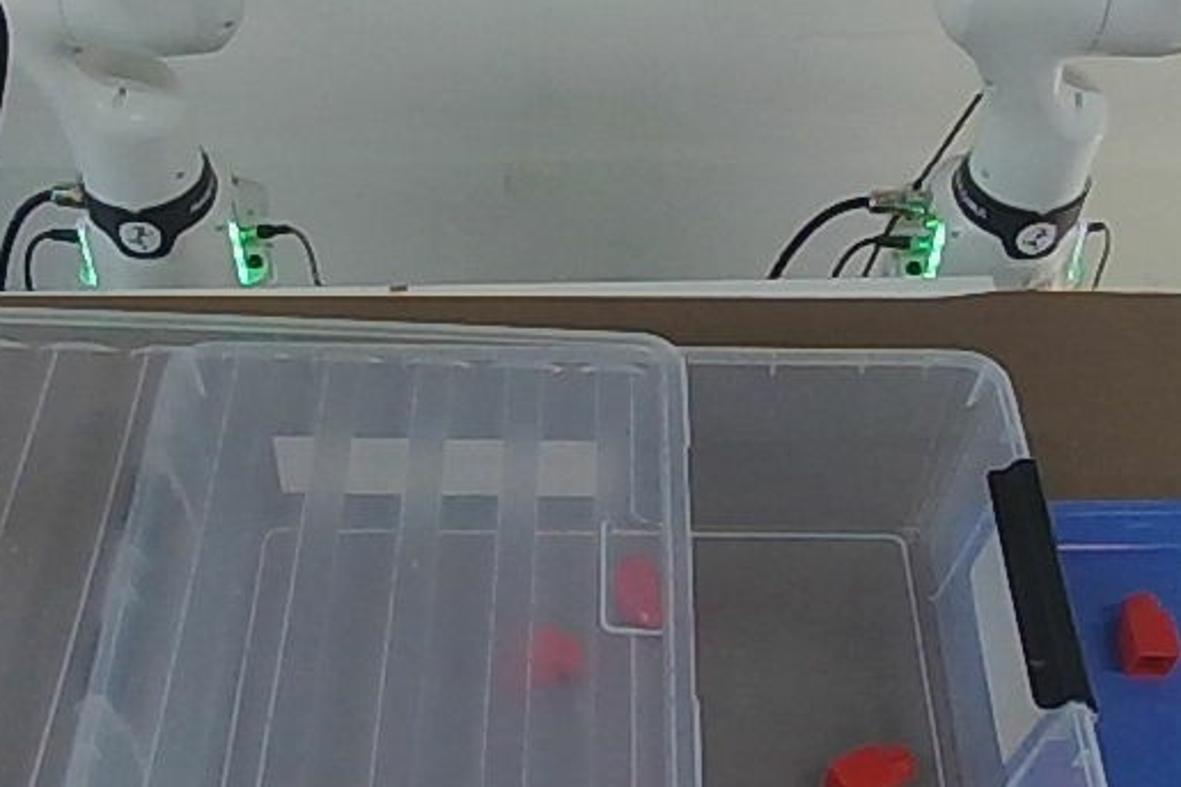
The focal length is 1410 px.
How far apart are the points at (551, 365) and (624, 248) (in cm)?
111.7
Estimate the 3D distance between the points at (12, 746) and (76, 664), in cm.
6.2
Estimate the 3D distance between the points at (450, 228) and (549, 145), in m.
0.20
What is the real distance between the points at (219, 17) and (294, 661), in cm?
58.3
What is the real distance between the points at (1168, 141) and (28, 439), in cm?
161.3
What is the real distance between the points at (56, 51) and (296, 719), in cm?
66.7
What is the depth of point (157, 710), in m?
0.80
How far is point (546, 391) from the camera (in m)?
0.95
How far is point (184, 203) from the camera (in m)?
1.27
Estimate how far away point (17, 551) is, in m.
0.85
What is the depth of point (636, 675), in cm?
81.6
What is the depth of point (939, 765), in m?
0.98
